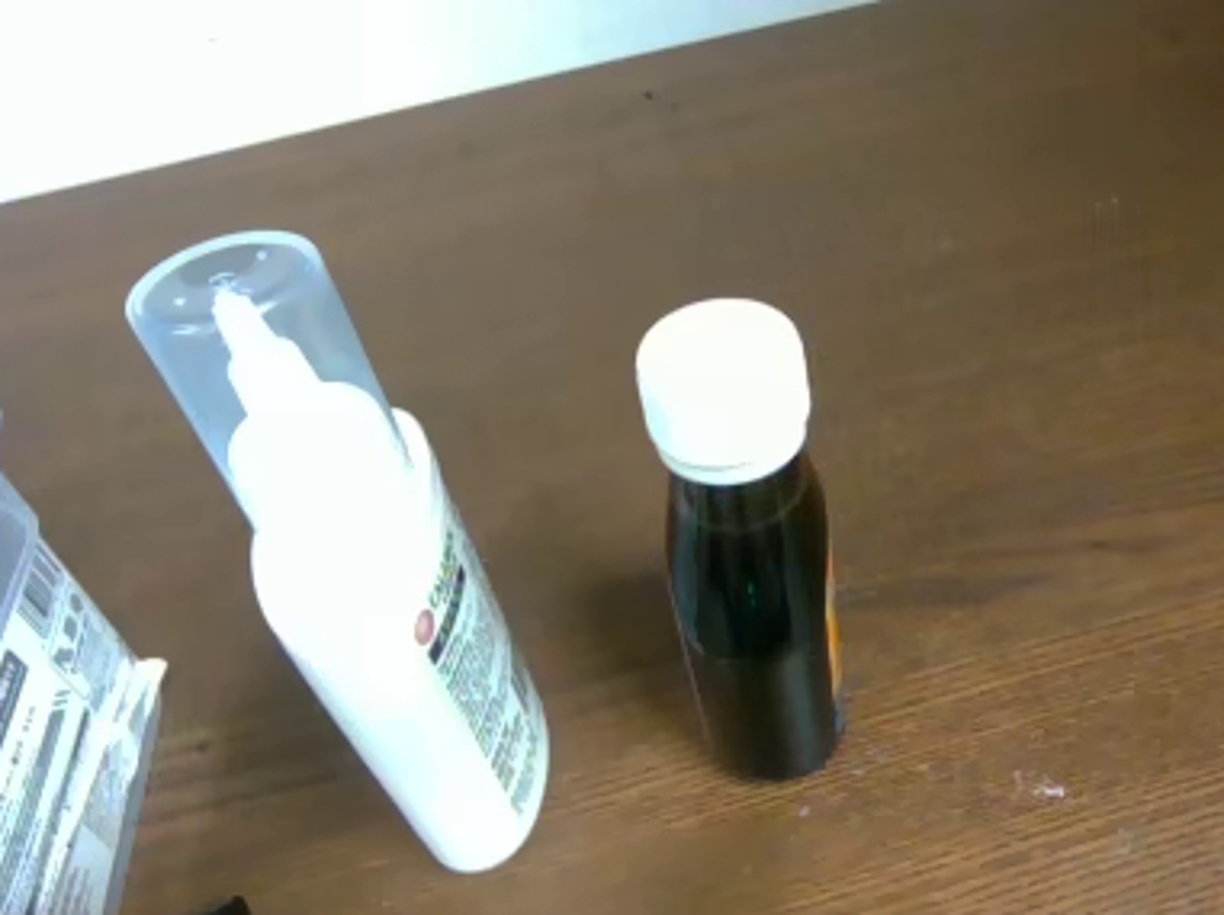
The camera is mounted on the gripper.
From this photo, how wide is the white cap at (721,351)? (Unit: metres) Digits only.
0.029
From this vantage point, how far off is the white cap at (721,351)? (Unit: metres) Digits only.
0.184
